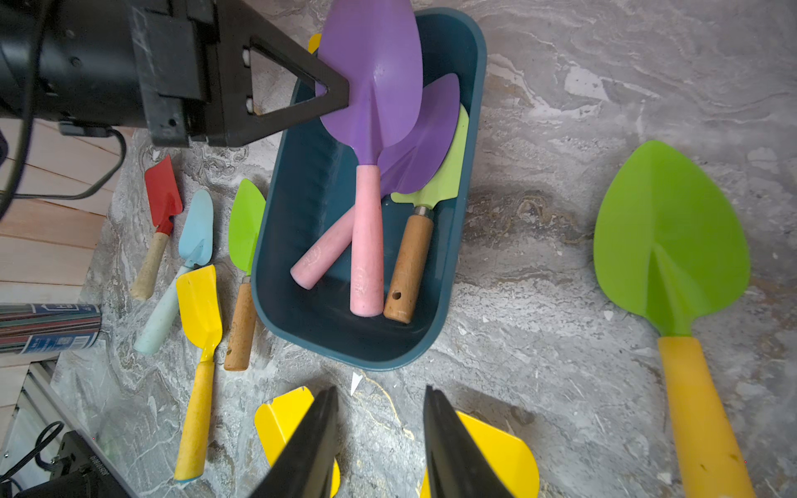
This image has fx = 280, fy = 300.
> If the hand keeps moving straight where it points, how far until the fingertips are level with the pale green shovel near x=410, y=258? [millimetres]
About 126 millimetres along the axis.
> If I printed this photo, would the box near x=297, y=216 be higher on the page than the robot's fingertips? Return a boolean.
True.
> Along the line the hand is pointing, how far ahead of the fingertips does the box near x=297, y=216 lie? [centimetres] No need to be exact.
I'd say 18 centimetres.
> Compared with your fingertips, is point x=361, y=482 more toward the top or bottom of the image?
Point x=361, y=482 is nearer the bottom of the image than the fingertips.
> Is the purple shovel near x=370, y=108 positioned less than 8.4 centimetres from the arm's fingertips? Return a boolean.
false
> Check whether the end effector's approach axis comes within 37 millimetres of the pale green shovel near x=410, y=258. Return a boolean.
true
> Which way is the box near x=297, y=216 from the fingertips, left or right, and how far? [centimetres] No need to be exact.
Should be 8 centimetres to the left.
